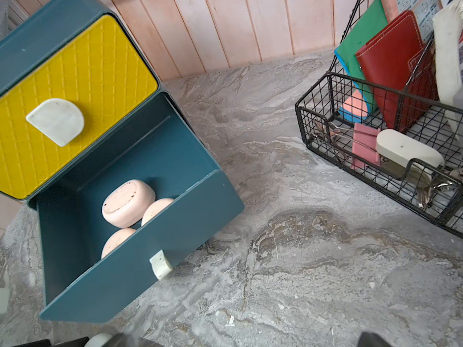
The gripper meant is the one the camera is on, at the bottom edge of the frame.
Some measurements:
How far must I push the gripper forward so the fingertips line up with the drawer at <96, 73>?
18.4 centimetres
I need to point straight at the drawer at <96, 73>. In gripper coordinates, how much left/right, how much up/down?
Left 13.9 centimetres / up 9.1 centimetres
